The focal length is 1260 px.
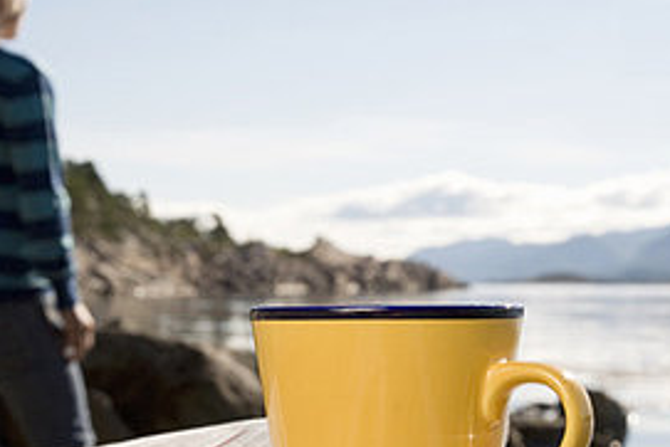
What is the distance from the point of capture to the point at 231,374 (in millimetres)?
8068

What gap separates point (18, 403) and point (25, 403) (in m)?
0.03

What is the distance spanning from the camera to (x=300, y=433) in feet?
2.93

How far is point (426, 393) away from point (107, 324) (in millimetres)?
8174

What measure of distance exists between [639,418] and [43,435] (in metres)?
10.9

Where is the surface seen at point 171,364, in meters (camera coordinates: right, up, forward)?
(-1.06, -0.92, 8.15)

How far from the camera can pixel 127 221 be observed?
6937 centimetres

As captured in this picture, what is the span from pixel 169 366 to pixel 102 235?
5682cm

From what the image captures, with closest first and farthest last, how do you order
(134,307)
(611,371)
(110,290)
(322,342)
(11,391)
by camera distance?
(322,342), (11,391), (611,371), (134,307), (110,290)

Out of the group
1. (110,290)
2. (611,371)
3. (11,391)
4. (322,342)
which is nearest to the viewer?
(322,342)

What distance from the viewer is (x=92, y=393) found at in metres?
8.15

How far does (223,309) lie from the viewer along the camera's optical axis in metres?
40.6

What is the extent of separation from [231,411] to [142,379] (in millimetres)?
692

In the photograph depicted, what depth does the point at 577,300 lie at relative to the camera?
71616mm

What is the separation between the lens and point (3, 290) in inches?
129

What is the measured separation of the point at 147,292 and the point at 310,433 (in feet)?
205

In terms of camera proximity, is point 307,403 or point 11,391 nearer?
point 307,403

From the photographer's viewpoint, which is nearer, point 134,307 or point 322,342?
point 322,342

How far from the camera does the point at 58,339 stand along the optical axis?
3323 mm

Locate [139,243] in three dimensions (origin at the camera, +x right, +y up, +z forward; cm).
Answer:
(-1065, -110, 6891)

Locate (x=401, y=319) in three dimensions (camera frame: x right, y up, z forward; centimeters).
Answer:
(5, -7, 85)

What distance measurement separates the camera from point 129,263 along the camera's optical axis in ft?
212
